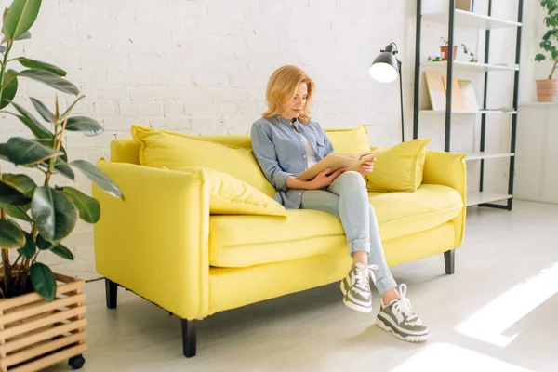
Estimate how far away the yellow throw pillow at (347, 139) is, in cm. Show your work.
Edge pixels: (325, 132), (368, 132)
Real size ≈ 23.2 cm
Size in the image = 368 − 325 = 43 px
Focal length ≈ 560 px
Depth = focal length × real size ÷ size in the image = 560 × 23.2 ÷ 43 = 302.1 cm
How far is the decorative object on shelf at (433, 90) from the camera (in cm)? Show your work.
Edge pixels: (432, 71), (440, 110)
Real size ≈ 31.1 cm
Size in the image = √((440 − 432)² + (110 − 71)²) = 40 px
Depth = focal length × real size ÷ size in the image = 560 × 31.1 ÷ 40 = 435.4 cm
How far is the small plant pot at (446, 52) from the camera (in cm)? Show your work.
Edge pixels: (439, 48), (457, 48)
Real size ≈ 13.0 cm
Size in the image = 457 − 439 = 18 px
Depth = focal length × real size ÷ size in the image = 560 × 13.0 ÷ 18 = 404.4 cm
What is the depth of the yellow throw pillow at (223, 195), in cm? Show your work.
Edge pixels: (174, 169), (275, 201)
Real size ≈ 37.3 cm
Size in the image = √((275 − 174)² + (201 − 169)²) = 106 px
Depth = focal length × real size ÷ size in the image = 560 × 37.3 ÷ 106 = 197.1 cm
